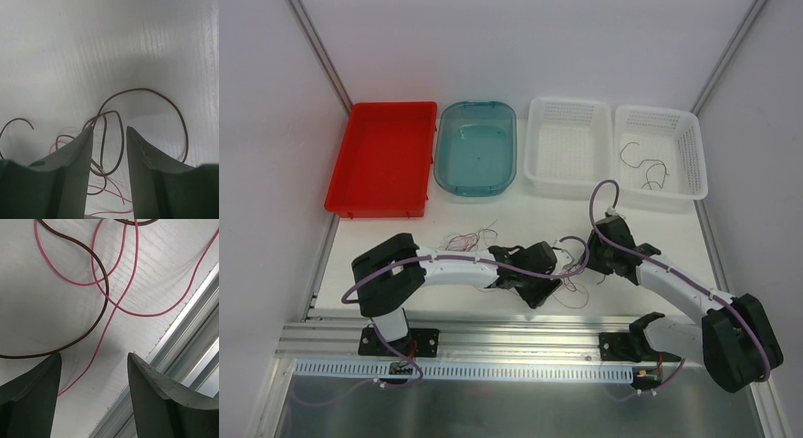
By my estimate, the spot at pixel (150, 423) is 8.8 centimetres from the camera.
The z-distance from the camera to the spot at pixel (96, 347) is 14.8 centimetres.
The spot at pixel (191, 329) sits 16.3 centimetres from the camera.
From where the picture was taken, the spot at pixel (25, 314) is about 12.8 centimetres away.
The distance from the camera to the spot at pixel (65, 308) is 13.2 centimetres.
